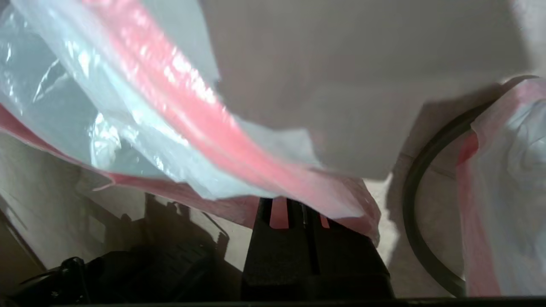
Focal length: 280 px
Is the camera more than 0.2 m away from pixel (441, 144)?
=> yep
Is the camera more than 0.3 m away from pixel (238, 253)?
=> yep
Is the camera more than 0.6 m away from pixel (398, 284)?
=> nope
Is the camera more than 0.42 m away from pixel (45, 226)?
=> yep
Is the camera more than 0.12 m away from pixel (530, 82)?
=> yep
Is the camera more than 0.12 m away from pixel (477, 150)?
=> yep
